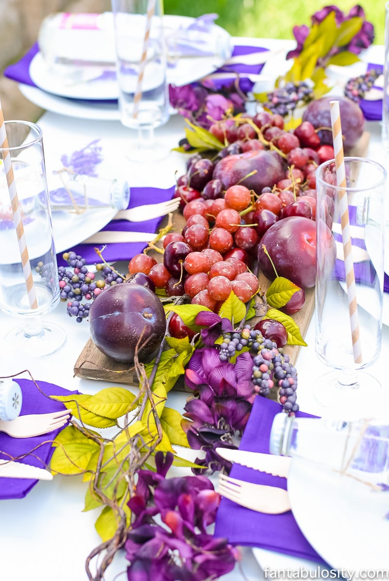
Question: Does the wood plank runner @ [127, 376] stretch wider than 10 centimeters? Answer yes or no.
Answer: Yes.

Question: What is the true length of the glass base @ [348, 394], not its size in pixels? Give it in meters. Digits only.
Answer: 0.060

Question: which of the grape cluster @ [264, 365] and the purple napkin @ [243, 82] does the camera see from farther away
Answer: purple napkin

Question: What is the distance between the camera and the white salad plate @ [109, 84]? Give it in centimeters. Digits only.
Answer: 129.8

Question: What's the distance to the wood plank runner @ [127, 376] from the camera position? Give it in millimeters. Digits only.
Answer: 857

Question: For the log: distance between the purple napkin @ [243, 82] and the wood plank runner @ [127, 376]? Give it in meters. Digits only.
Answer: 0.558

